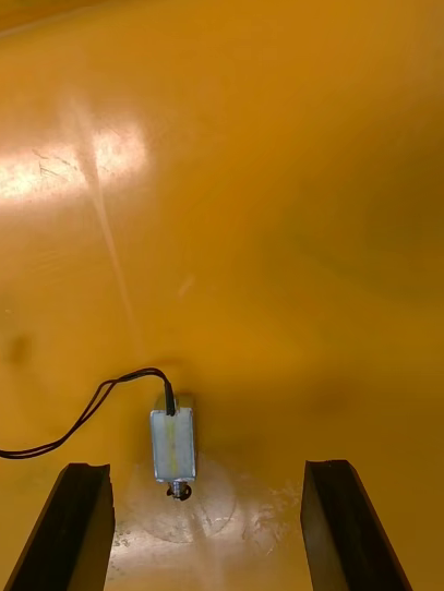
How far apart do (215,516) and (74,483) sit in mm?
54

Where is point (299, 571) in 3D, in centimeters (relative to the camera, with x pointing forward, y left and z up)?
(13.6, -2.4, -8.5)

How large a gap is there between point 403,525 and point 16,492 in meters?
0.117

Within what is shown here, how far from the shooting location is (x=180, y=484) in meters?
0.121

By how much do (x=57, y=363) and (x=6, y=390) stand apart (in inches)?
0.70

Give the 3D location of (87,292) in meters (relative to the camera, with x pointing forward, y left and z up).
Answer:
(0.116, 0.036, 0.001)

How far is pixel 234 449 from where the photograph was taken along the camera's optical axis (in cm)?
12.6

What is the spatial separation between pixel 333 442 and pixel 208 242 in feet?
0.222

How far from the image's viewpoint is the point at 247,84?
103mm

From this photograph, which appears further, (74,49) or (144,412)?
(144,412)

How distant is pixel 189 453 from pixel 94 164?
0.260 feet

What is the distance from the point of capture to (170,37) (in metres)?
0.101

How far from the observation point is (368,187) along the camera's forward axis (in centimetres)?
10.9

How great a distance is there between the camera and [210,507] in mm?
131

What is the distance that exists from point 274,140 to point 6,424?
110 mm

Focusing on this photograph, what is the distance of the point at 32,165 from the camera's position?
0.353ft

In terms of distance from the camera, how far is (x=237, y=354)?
0.392 feet

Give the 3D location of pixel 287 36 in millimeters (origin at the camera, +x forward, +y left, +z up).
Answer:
(101, -16, 63)

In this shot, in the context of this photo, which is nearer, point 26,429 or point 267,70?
point 267,70

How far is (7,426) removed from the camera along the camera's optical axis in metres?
0.125
